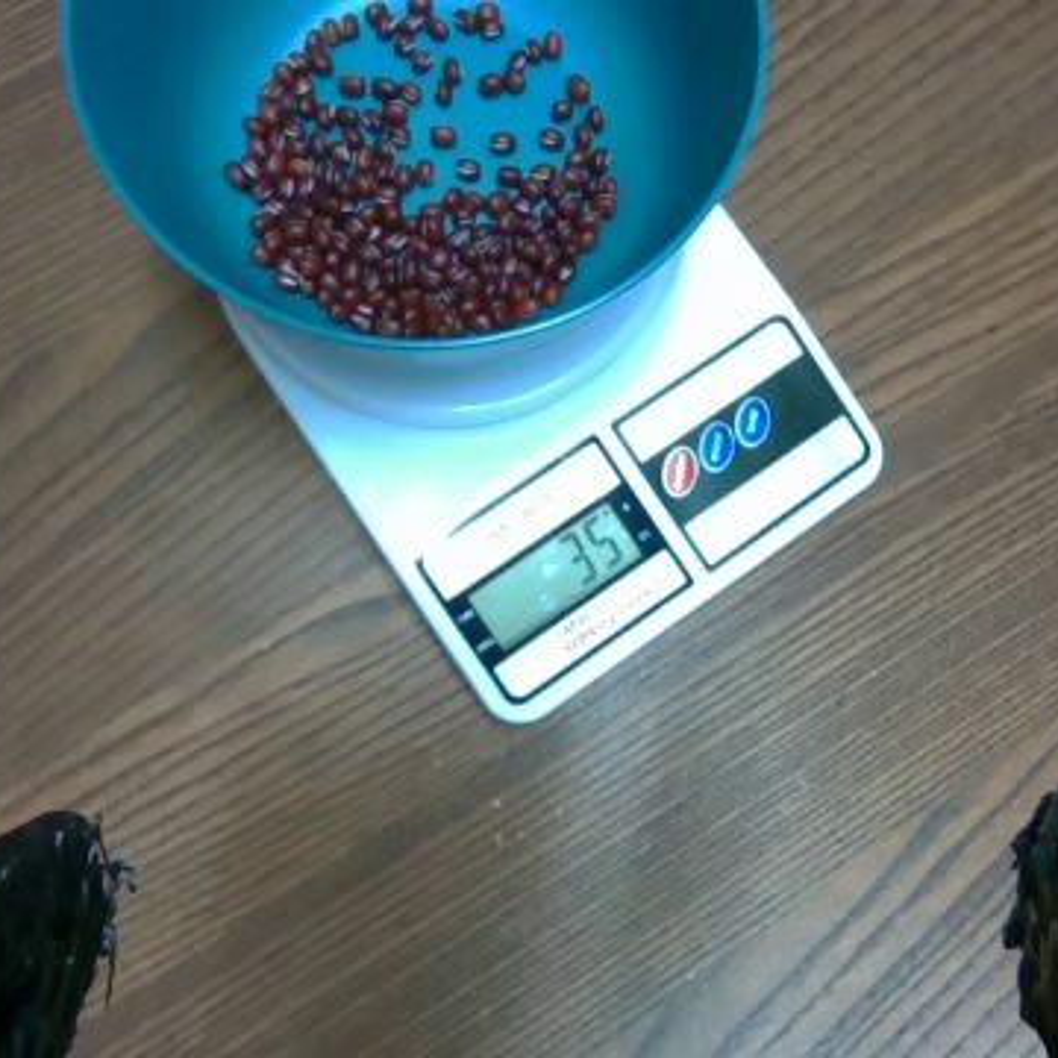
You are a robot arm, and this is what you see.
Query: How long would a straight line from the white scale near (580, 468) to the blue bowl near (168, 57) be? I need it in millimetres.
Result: 159 millimetres.
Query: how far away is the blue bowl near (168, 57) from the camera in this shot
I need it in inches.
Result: 9.9 inches.
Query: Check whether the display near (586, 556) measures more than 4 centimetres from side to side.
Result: No.
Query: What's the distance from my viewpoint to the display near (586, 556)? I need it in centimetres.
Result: 29.3 centimetres.
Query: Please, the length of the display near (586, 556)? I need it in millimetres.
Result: 51 millimetres.
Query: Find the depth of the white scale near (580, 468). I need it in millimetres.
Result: 294 millimetres.
